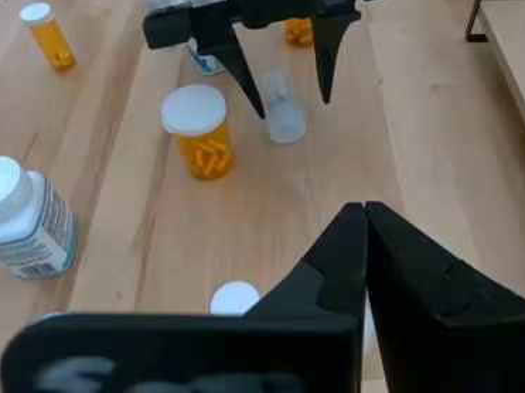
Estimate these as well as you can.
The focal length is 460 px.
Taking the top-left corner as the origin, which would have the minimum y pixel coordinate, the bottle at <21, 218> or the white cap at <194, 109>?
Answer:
The white cap
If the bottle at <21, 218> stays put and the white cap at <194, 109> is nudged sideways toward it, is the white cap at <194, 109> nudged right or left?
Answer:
Left
